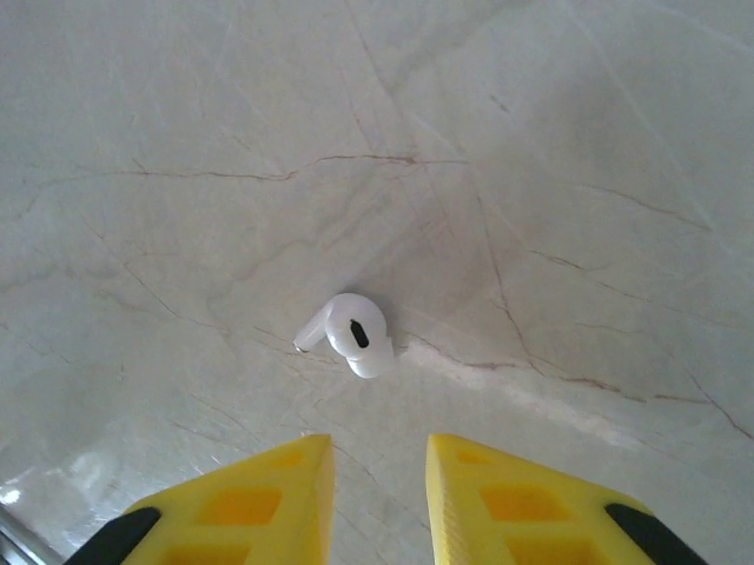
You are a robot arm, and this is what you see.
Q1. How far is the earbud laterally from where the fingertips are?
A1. 0.7 centimeters to the left

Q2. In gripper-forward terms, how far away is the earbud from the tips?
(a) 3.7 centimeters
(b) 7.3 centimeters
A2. a

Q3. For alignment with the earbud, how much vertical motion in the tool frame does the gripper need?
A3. 1.0 centimeters up

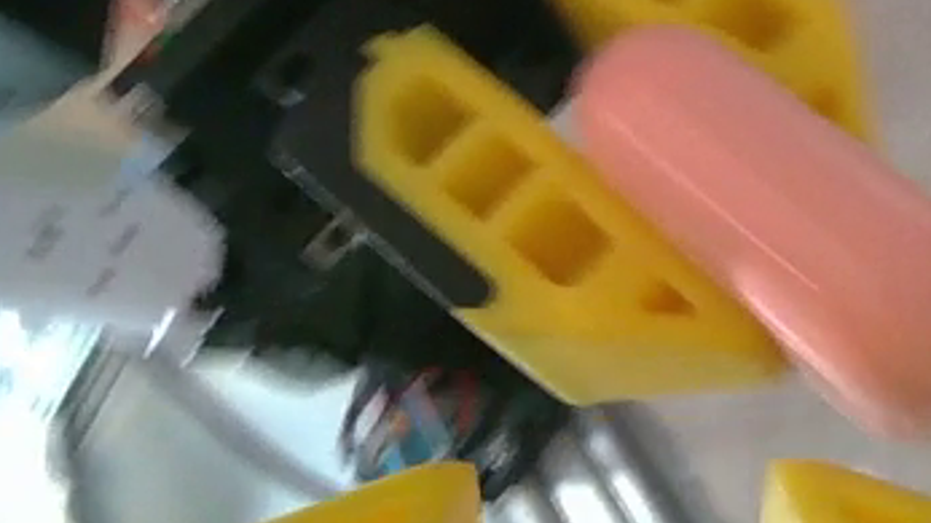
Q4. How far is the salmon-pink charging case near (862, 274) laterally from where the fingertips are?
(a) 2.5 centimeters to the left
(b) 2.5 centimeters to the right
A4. b

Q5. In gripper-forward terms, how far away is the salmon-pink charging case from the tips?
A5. 2.3 centimeters

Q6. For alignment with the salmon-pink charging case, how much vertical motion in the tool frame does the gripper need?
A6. 1.0 centimeters up

